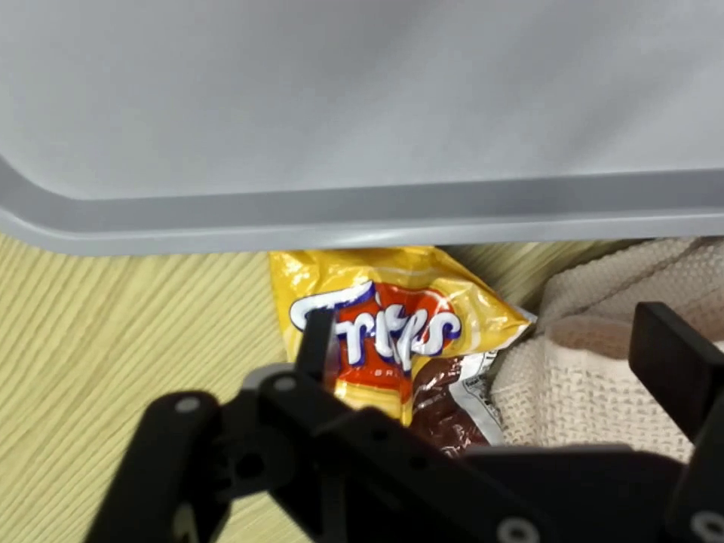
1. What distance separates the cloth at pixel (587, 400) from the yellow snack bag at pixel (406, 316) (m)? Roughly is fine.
around 0.08 metres
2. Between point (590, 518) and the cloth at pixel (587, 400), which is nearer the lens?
point (590, 518)
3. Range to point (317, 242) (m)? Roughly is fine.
around 0.22 metres
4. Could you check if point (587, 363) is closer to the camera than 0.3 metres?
yes
